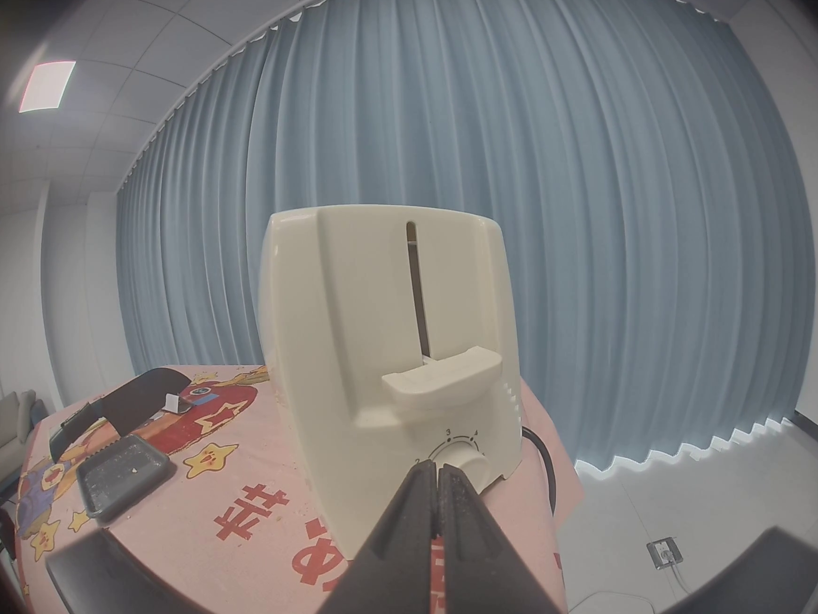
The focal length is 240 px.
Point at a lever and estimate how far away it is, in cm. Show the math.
Location: (442, 382)
Edges: (391, 402), (502, 360)
Apparent span = sqrt((502 - 391)**2 + (402 - 360)**2) = 119 px
Real span ~ 4.5 cm
Depth = focal length * real span / apparent span = 240 * 4.5 / 119 = 9.1 cm
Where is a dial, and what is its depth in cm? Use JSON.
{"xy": [460, 460], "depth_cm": 9.9}
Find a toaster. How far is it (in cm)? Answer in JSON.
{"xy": [347, 356], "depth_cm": 8.3}
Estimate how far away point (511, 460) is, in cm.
14.2
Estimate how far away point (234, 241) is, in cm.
95.2
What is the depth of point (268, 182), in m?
0.887
